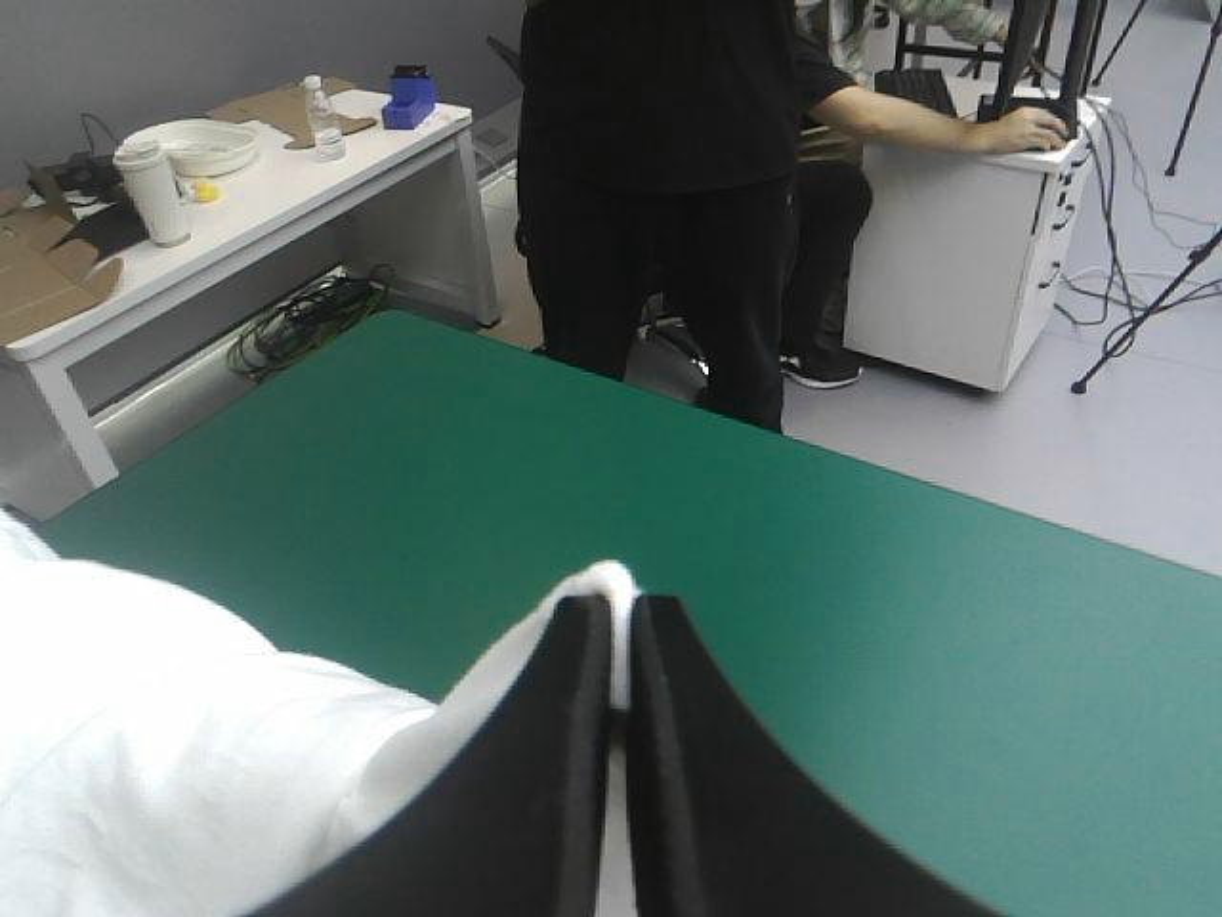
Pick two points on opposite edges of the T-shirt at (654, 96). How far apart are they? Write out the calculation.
Real size ≈ 38.0 cm
Endpoints: (526, 96), (795, 96)
Size in the image = 795 − 526 = 269 px
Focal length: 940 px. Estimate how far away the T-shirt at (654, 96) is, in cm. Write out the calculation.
Distance = focal length × real size / size in the image = 940 × 38.0 / 269 = 132.8 cm
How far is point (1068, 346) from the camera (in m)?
2.336
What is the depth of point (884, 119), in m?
1.840
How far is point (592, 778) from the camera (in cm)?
8.0
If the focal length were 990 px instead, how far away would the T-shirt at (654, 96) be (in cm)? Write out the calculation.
Distance = focal length × real size / size in the image = 990 × 38.0 / 269 = 139.9 cm
